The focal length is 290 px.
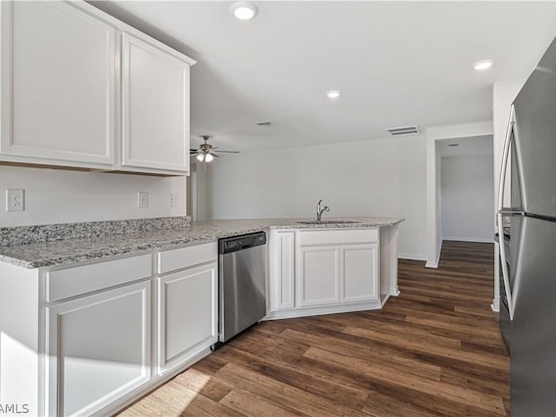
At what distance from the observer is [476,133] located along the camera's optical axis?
14.6 ft

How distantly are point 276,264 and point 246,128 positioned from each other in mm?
2899

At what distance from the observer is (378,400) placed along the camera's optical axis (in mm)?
1640

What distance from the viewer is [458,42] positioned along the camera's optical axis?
2177mm

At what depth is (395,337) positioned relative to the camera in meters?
2.43

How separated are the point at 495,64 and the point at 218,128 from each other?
3652mm

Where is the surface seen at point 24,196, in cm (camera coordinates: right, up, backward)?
(-143, 7, -160)

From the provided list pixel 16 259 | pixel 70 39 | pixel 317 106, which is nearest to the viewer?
pixel 16 259

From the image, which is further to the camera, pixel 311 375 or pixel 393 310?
pixel 393 310

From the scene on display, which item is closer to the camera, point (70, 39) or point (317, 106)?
point (70, 39)

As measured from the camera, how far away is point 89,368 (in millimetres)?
1359

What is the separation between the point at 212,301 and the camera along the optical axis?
2102 mm

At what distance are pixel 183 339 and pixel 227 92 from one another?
249 cm

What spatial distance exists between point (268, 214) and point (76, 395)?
600 centimetres

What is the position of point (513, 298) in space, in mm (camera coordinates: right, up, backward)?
(1090, -415, -1357)

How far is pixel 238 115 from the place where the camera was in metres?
4.08

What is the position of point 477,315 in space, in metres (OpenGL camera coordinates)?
(1.97, -1.06, -2.89)

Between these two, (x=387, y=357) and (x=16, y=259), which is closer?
(x=16, y=259)

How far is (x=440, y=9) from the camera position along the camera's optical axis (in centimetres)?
180

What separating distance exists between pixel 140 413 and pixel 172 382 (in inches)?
10.9

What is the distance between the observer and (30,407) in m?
1.23

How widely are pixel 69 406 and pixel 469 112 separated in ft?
16.0

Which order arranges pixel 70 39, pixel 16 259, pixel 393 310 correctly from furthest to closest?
1. pixel 393 310
2. pixel 70 39
3. pixel 16 259
